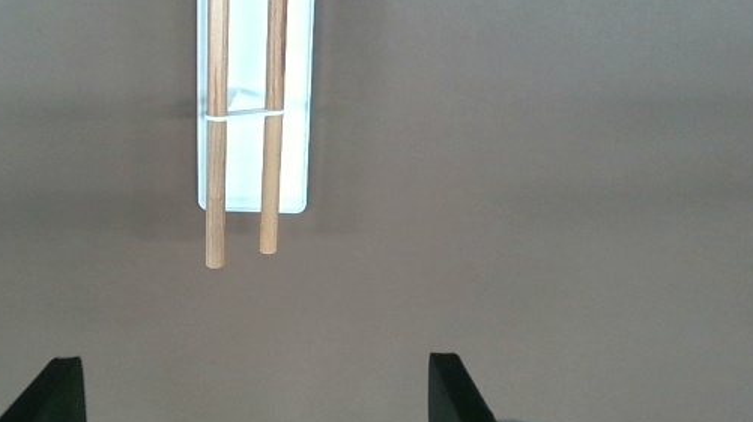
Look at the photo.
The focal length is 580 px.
Which direction and how far sideways to align the fingertips with the rack at (248,96), in m?
0.033 metres left
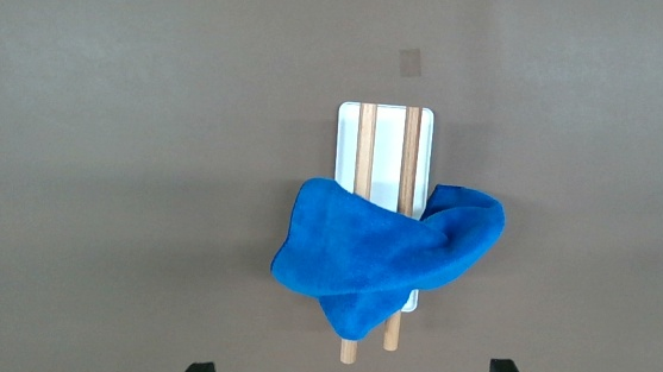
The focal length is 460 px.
Which direction and how far sideways to align the fingertips with the rack at (383,137), in m?
0.009 metres right
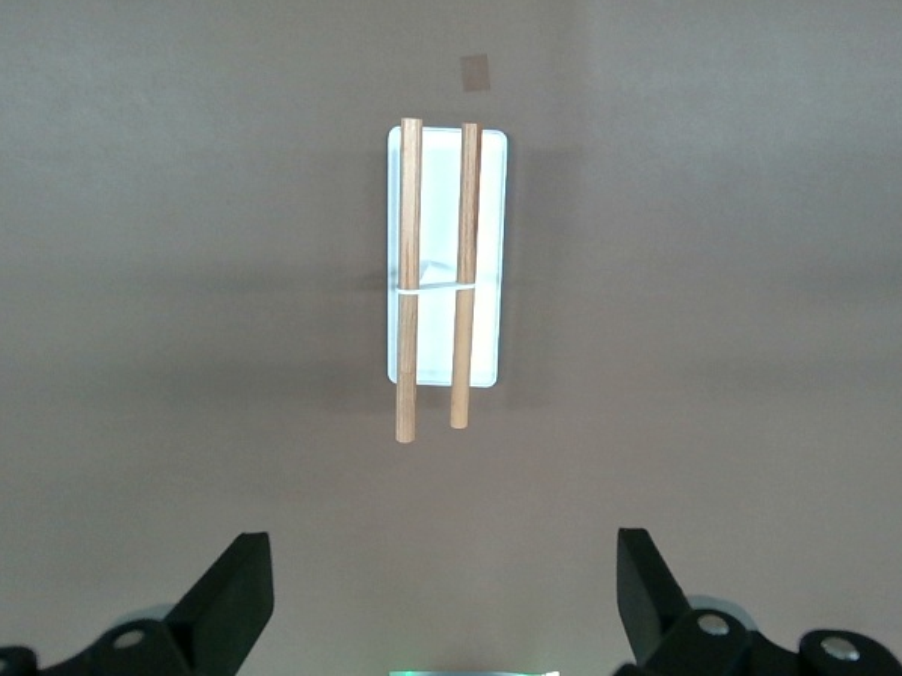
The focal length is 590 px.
Which direction and how far sideways to align the fingertips with the rack at (438,208), in m?
0.032 metres left
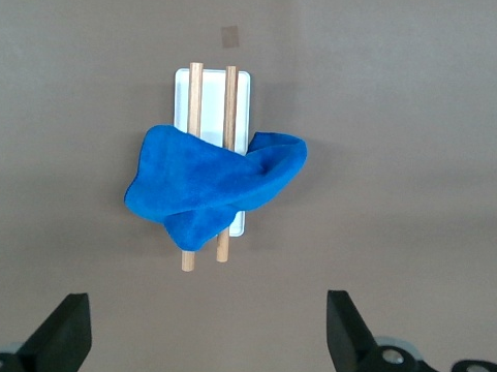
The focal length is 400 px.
Which direction and how far sideways to align the fingertips with the rack at (195,102), in m?
0.034 metres left
